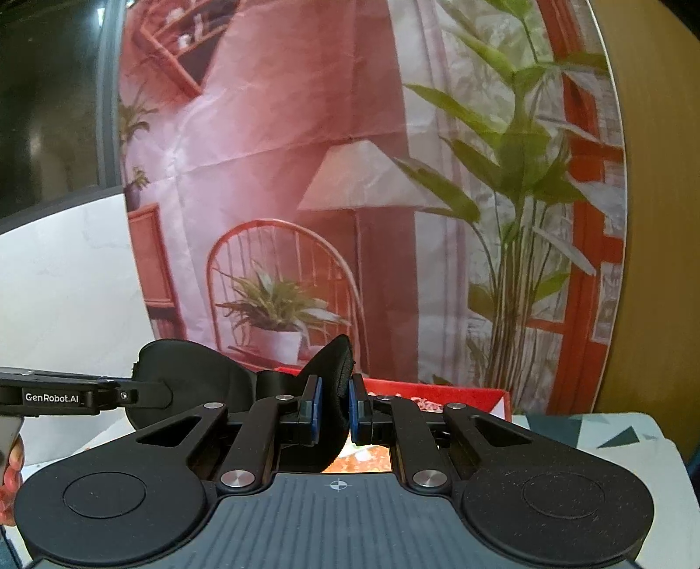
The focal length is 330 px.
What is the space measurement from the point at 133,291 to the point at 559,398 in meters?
1.33

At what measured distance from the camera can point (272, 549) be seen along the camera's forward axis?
0.04 meters

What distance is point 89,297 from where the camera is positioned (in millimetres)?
952

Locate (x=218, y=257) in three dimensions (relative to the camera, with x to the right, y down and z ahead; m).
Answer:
(-0.278, -0.114, 0.737)

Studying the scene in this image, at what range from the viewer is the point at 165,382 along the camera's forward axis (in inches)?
7.60

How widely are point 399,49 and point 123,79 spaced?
2.804 ft

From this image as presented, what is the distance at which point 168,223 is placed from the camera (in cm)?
76.9

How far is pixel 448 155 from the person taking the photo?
0.47 m

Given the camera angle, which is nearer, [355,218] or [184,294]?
[355,218]

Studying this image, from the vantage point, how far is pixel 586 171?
376 millimetres

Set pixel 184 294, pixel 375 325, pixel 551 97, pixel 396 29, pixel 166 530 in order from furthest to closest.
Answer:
pixel 184 294
pixel 375 325
pixel 396 29
pixel 551 97
pixel 166 530

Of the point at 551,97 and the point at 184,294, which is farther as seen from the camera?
the point at 184,294

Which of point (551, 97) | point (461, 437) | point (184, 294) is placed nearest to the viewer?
point (461, 437)

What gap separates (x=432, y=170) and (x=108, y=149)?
4.112 feet

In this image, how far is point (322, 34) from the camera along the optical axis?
1.501 ft

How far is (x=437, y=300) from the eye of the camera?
573 millimetres

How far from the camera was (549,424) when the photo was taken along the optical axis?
0.42 meters

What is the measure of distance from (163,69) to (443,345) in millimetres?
972

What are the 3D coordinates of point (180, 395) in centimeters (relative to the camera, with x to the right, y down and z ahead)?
(-10.3, 5.9, 19.2)

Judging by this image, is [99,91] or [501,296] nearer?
[501,296]

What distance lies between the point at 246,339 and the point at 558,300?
0.69 meters

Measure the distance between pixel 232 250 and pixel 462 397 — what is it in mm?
578

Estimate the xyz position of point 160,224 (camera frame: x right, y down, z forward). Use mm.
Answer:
(-479, -222, 782)
